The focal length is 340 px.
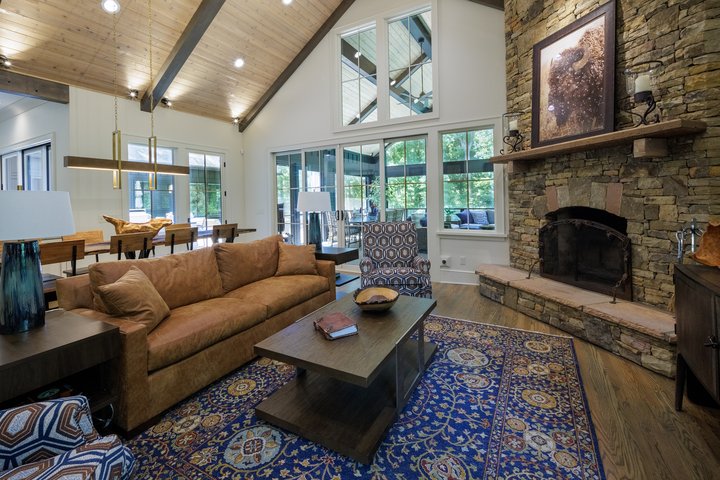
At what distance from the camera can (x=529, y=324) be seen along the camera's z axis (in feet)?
10.9

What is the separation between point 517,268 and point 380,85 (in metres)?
3.47

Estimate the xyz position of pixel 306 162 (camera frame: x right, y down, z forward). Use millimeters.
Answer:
(-1007, -1459, 6395)

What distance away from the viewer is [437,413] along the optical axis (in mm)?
1952

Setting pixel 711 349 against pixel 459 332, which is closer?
pixel 711 349

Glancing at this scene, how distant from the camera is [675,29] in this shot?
2594mm

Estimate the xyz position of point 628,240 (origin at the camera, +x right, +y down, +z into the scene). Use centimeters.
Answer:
(240, 0, 303)

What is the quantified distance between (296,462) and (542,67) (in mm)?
4275

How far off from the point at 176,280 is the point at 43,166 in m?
4.62

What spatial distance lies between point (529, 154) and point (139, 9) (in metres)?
4.97

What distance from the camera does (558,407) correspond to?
1.99 meters

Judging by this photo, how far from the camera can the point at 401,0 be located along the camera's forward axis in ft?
17.0

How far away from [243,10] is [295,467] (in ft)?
18.5

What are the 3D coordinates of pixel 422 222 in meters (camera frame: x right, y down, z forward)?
(0.98, -0.27, 5.32)

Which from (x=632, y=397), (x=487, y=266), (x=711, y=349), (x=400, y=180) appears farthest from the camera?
(x=400, y=180)

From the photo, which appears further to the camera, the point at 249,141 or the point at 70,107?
the point at 249,141

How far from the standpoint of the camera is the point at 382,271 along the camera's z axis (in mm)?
3758

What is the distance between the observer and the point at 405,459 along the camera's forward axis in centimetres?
162

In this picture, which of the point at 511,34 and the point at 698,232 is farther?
the point at 511,34

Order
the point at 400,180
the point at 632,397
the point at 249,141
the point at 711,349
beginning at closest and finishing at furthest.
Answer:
the point at 711,349 → the point at 632,397 → the point at 400,180 → the point at 249,141

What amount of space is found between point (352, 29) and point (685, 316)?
5.82m

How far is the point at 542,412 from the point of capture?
6.38 feet

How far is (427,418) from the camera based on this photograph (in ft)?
6.26
